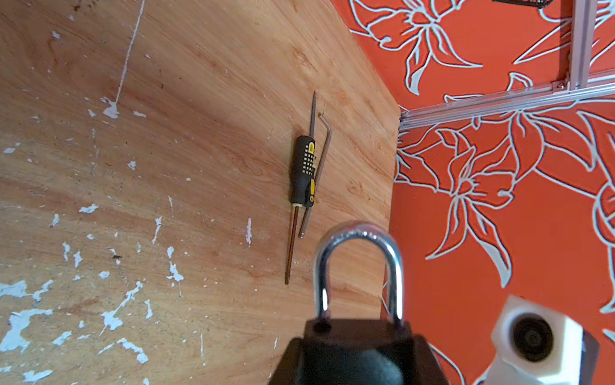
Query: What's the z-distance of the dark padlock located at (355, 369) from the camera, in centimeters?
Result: I'd estimate 8.2 cm.
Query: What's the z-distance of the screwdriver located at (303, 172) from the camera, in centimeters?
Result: I'd estimate 42.9 cm.
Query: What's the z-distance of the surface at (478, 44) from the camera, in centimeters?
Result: I'd estimate 56.6 cm.
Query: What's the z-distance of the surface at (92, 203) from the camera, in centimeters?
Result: I'd estimate 27.0 cm.
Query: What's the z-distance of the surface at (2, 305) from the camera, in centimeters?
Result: I'd estimate 23.4 cm.
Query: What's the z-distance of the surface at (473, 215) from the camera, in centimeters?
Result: I'd estimate 64.2 cm.
